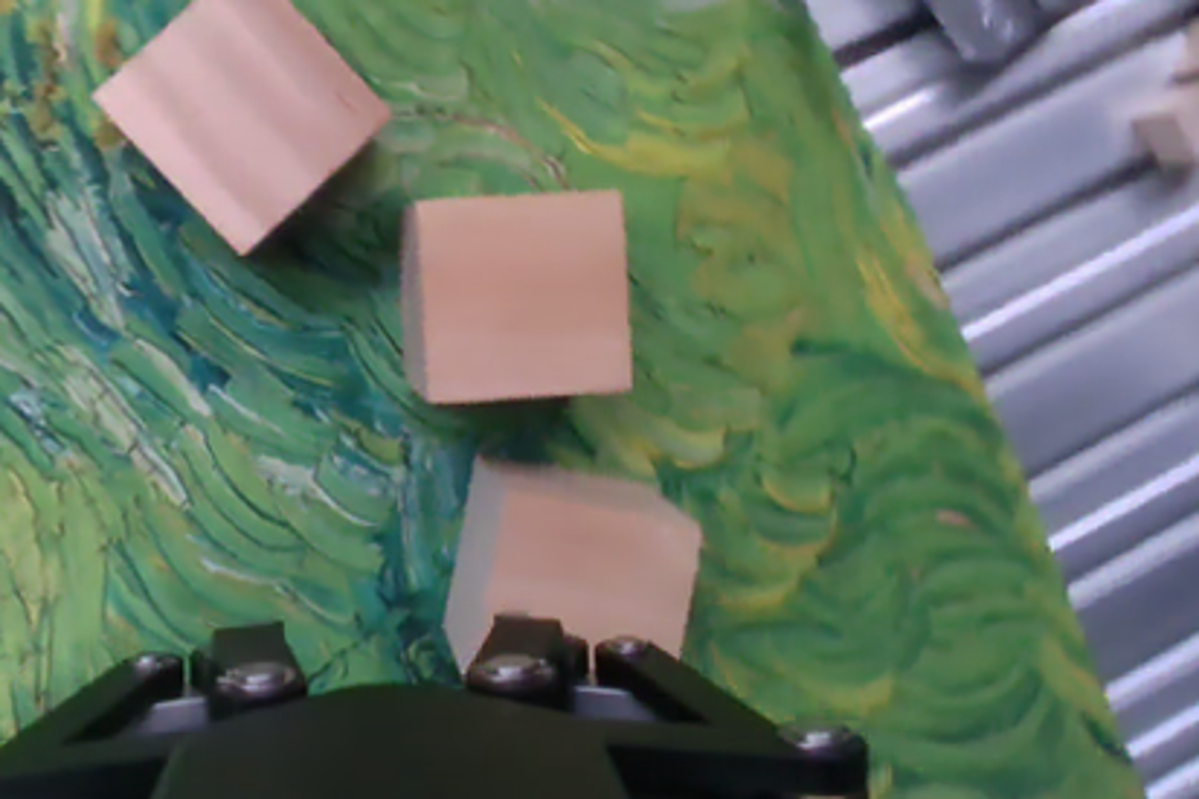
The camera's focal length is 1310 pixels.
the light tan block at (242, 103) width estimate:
2.3 inches
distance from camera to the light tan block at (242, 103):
14.3 inches
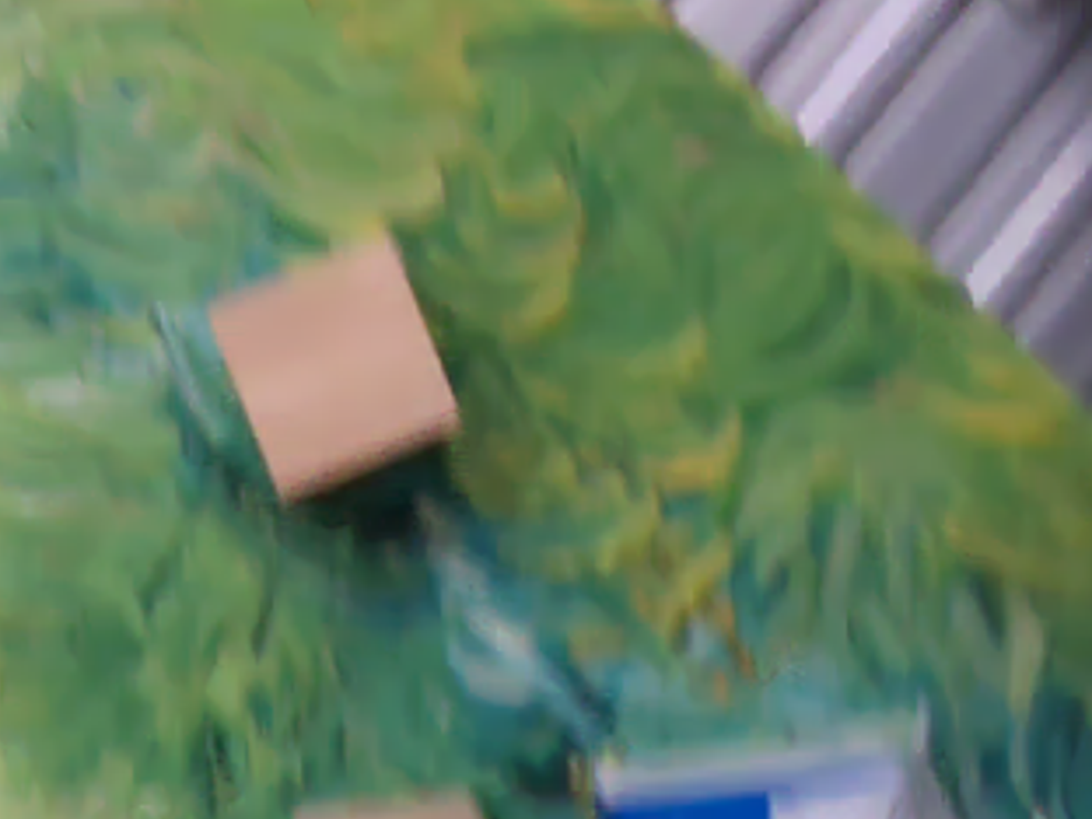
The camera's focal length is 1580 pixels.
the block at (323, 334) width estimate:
2.3 inches
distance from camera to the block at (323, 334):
18.7 inches
